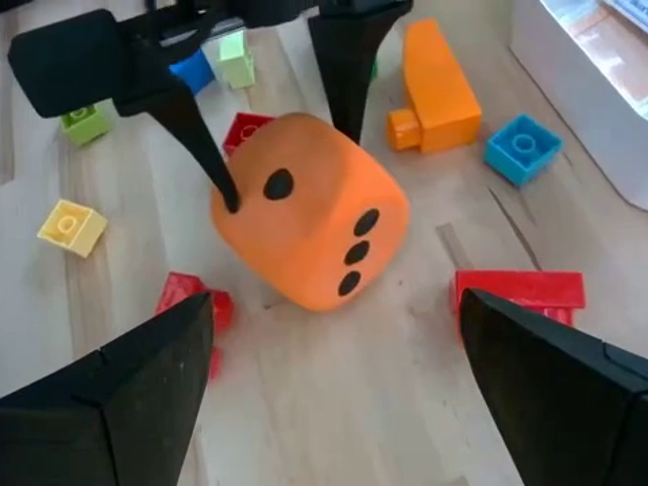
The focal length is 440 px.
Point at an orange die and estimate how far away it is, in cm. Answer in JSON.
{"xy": [315, 230], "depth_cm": 20.9}
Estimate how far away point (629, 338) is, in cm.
23.7
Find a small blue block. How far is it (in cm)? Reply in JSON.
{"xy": [525, 146], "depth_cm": 27.7}
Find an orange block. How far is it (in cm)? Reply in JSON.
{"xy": [435, 126], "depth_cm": 28.0}
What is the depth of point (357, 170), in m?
0.206
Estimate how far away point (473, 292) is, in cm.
10.3
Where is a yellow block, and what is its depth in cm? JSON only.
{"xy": [72, 230], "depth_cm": 30.9}
